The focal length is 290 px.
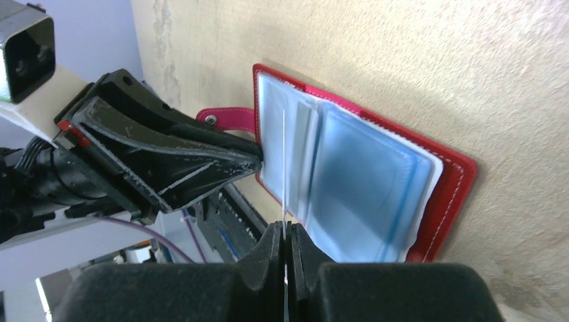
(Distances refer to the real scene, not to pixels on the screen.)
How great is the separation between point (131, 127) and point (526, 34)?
0.683 feet

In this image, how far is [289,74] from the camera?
0.192 metres

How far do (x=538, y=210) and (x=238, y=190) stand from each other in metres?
0.268

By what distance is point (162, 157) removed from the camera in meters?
0.218

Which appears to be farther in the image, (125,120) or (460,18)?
(125,120)

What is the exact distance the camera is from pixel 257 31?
21.1cm

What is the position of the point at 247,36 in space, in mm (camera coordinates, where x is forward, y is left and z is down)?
(224, 28, -95)

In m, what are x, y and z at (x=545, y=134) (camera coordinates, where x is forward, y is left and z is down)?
(0.089, -0.082, -0.008)

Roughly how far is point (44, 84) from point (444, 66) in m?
0.224

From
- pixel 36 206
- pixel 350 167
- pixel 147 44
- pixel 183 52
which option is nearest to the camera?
pixel 350 167

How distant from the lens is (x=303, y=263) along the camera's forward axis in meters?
0.085

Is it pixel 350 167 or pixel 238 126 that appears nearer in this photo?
pixel 350 167

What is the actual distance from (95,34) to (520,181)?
0.680 metres

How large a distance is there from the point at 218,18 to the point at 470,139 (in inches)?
9.07

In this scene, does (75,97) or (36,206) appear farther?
(36,206)

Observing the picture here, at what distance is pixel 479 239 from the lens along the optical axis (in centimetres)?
11.4

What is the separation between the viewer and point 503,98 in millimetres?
96

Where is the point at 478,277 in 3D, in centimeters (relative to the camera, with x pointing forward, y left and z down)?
(3.2, -2.2, 1.3)

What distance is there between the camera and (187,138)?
0.225 m

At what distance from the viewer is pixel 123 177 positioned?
212 mm

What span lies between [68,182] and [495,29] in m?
0.267

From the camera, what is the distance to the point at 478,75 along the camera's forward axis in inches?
3.98

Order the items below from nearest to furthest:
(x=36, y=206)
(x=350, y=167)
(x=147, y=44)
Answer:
(x=350, y=167) → (x=36, y=206) → (x=147, y=44)
